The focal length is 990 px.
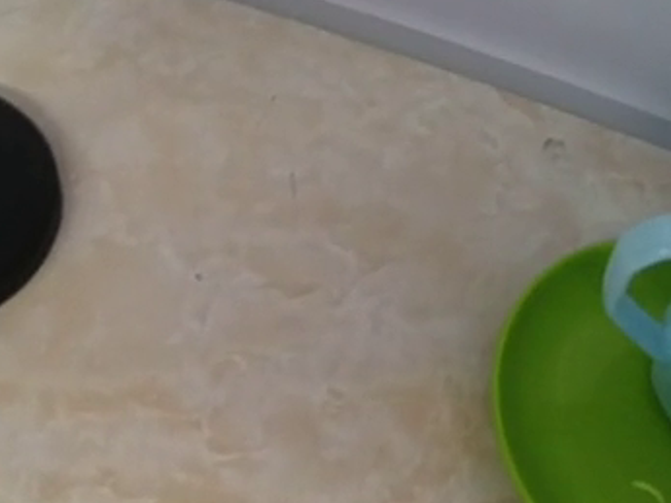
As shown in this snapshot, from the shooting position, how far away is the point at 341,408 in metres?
0.356

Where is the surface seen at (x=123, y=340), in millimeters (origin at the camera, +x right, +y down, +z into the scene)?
(-77, 33, 356)

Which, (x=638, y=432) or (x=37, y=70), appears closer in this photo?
(x=638, y=432)

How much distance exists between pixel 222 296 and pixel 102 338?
4.8 cm

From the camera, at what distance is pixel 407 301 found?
38.4 centimetres

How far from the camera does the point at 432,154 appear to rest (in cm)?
42.5

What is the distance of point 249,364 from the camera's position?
1.178 ft

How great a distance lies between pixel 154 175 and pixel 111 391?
0.096m

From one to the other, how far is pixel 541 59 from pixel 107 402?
0.882 feet

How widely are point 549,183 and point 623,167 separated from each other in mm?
39

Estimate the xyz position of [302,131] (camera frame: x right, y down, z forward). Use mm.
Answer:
(-14, -51, 420)

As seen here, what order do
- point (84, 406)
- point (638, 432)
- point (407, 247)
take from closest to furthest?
1. point (84, 406)
2. point (638, 432)
3. point (407, 247)

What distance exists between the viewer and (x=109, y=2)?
444 millimetres

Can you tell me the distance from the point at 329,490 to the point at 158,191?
13.8cm

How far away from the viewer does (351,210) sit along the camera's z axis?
0.403 m

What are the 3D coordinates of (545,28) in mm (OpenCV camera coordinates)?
(99, -105, 461)

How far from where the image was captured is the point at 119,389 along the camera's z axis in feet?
1.134

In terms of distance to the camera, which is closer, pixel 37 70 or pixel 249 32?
pixel 37 70

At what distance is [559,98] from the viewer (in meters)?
0.466

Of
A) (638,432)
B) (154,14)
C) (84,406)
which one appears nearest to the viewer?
(84,406)

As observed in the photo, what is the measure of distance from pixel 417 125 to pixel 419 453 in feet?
0.494

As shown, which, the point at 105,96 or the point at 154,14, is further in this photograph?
the point at 154,14

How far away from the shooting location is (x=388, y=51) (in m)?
0.453
